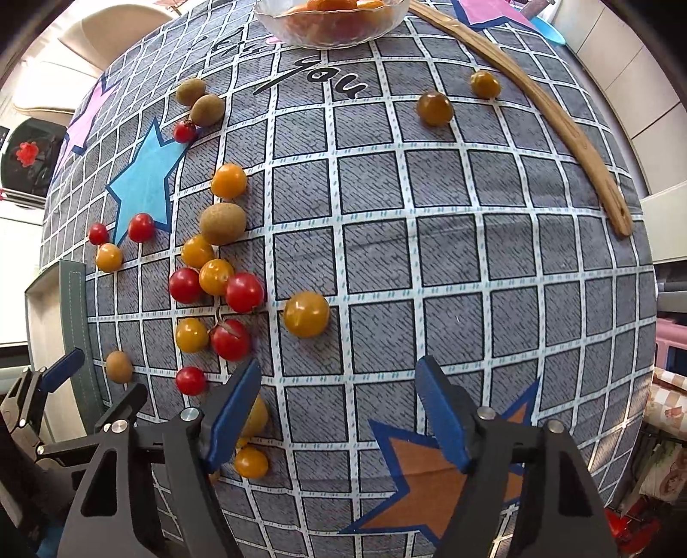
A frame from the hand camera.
[request] Hey, which is nearer the camera, the surface at (x=142, y=130) or the surface at (x=336, y=298)?
[reply] The surface at (x=336, y=298)
[request] Of the surface at (x=478, y=444) and the surface at (x=353, y=437), which lies nearer to the camera?
[reply] The surface at (x=478, y=444)
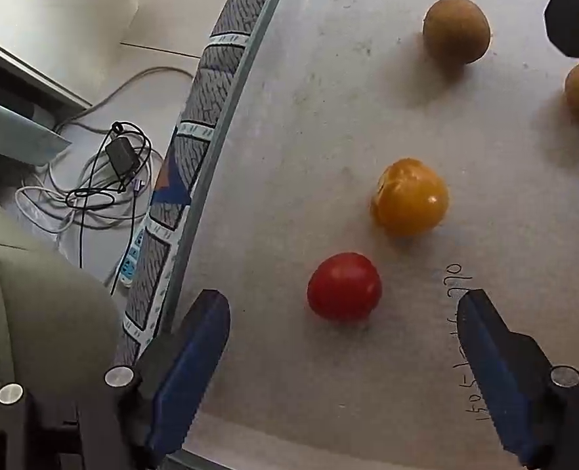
[request] Hey, which is nearer the camera, the surface at (x=31, y=217) or the surface at (x=551, y=401)?
[reply] The surface at (x=551, y=401)
[request] Of the surface at (x=444, y=318) and the surface at (x=219, y=85), which lies nearer to the camera?
[reply] The surface at (x=444, y=318)
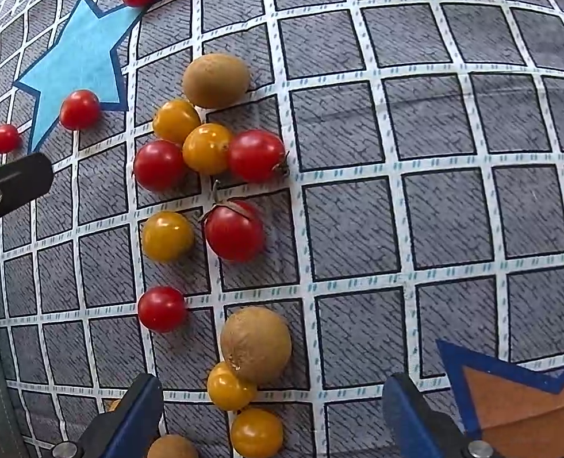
[request] Of the surface at (x=319, y=353) and the surface at (x=72, y=262), which lies nearer to the camera?
[reply] The surface at (x=319, y=353)
